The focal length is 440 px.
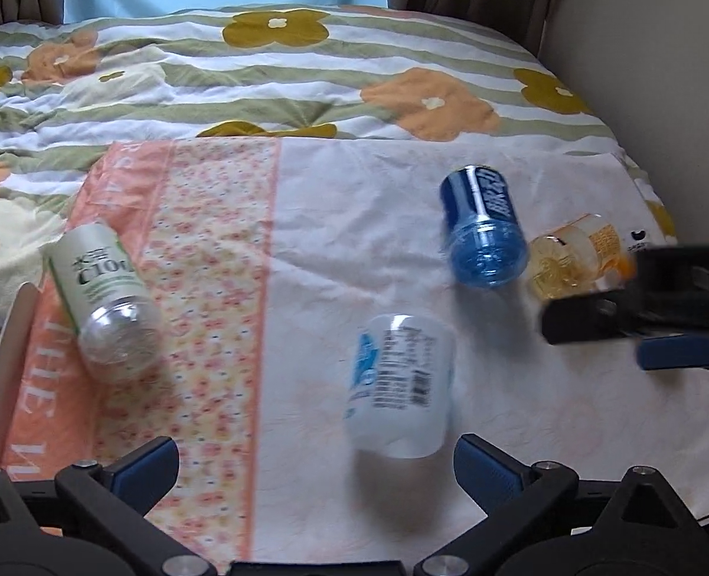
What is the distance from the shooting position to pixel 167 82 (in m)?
0.805

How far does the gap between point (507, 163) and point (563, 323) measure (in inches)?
13.93

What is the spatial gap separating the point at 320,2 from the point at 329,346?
4.806 feet

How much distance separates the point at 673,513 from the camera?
6.7 centimetres

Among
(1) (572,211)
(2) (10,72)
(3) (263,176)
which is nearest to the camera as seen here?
(3) (263,176)

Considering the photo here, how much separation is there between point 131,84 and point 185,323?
30.13 inches

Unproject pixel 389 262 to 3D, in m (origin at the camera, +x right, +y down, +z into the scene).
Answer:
(0.028, -0.020, 0.357)

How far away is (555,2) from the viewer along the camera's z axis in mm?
1124

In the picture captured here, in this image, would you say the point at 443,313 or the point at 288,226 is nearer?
the point at 443,313

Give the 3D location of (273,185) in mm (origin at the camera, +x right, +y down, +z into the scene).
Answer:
(-73, -95, 394)

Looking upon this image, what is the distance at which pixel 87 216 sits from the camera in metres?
0.341

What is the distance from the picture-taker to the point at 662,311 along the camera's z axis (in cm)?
11.3

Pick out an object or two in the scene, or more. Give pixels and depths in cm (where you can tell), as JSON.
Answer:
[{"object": "quilt", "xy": [219, 71], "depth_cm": 83.4}, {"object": "translucent white cup", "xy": [401, 385], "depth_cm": 23.4}, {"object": "clear bottle", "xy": [104, 297]}, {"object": "blue bottle", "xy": [484, 225], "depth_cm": 31.4}]

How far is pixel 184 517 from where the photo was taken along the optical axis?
22.6 centimetres

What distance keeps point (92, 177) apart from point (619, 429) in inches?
20.80

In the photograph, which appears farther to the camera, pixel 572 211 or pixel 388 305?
pixel 572 211

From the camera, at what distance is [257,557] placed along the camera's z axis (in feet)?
0.715

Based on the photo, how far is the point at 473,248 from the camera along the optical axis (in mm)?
319
